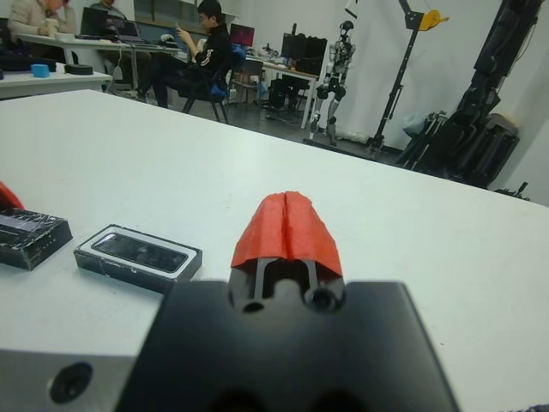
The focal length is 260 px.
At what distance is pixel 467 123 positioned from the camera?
6.032ft

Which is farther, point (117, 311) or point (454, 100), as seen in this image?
point (454, 100)

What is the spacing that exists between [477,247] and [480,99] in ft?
5.629

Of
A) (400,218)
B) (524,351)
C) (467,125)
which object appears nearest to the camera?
(524,351)

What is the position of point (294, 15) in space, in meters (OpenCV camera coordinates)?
(0.145, -2.565, 3.146)

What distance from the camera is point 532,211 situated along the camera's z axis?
1.861ft

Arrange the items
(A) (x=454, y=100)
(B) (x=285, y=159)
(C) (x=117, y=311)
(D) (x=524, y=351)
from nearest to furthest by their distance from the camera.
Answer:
(C) (x=117, y=311)
(D) (x=524, y=351)
(B) (x=285, y=159)
(A) (x=454, y=100)

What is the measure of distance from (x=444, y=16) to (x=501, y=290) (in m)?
3.363

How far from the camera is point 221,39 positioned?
2289 millimetres

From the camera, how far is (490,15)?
239.5cm

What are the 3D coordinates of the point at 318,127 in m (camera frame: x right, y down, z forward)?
(0.483, -1.280, 3.457)

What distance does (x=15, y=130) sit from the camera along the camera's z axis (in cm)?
47.9

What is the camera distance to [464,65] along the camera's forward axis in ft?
8.740

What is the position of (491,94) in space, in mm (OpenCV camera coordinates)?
(1275, -780, 1541)

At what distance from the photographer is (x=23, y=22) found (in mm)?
1984

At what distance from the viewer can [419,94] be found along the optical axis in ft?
9.678

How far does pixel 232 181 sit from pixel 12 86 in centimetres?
95.2

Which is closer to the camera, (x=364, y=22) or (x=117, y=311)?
(x=117, y=311)

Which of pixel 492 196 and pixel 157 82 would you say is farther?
pixel 157 82

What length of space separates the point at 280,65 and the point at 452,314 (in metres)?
3.806

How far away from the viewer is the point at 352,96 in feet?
10.686

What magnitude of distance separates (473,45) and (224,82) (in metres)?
2.563

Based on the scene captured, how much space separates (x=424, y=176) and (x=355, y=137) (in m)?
3.079
